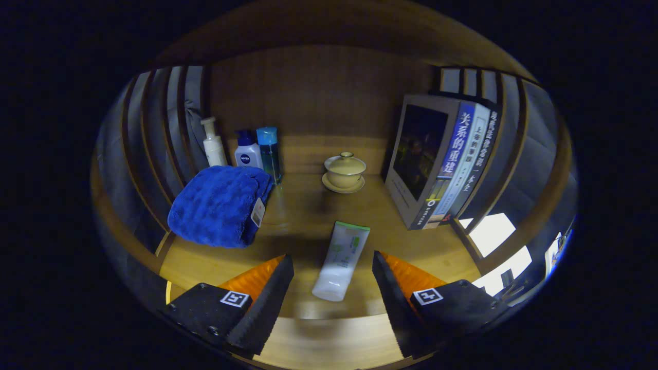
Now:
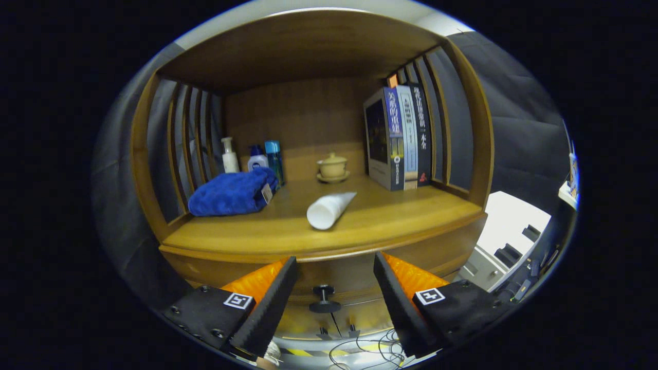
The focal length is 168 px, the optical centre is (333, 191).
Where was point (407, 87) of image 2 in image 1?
[486, 110]
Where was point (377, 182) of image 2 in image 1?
[394, 205]
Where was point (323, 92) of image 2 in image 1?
[350, 64]
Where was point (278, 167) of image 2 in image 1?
[274, 160]
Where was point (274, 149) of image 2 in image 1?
[270, 140]
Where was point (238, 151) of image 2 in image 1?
[224, 133]
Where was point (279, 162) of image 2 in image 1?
[275, 154]
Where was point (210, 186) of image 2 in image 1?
[189, 198]
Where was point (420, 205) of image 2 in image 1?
[433, 265]
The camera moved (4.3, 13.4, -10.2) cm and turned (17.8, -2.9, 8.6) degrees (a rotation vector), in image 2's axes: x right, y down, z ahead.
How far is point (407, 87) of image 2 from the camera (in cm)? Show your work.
Match in image 1: (486, 110)
Lens distortion: too large to triangulate
Depth by eye ≈ 26.0 cm
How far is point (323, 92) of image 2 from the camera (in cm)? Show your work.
Match in image 1: (350, 64)
Lens distortion: too large to triangulate
Depth by eye ≈ 43.0 cm
